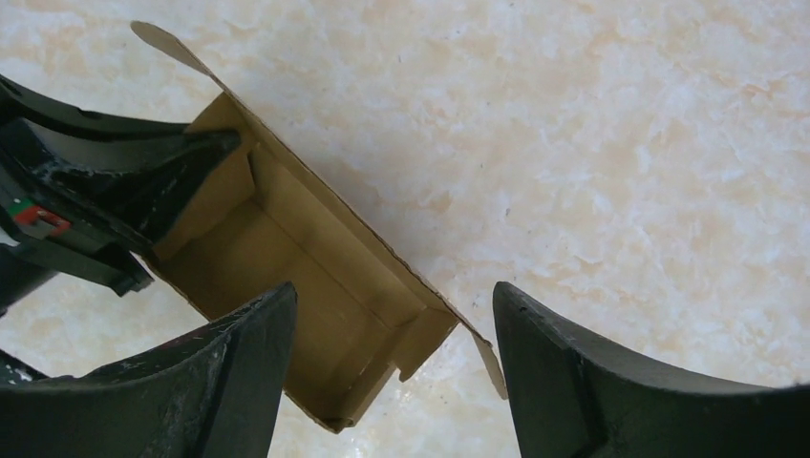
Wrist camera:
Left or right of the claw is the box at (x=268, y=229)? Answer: Left.
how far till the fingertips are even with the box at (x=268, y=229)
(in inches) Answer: 5.2 inches.
